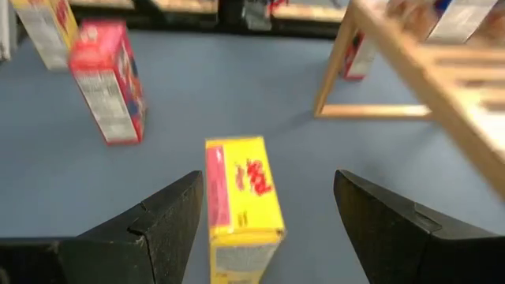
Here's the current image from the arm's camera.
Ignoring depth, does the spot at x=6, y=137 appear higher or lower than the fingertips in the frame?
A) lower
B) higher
B
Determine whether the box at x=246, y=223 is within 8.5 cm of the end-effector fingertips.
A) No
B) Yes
B
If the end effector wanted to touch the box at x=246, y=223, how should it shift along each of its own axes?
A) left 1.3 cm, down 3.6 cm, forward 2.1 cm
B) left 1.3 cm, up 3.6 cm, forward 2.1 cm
A
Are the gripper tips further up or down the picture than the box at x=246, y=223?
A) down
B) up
B
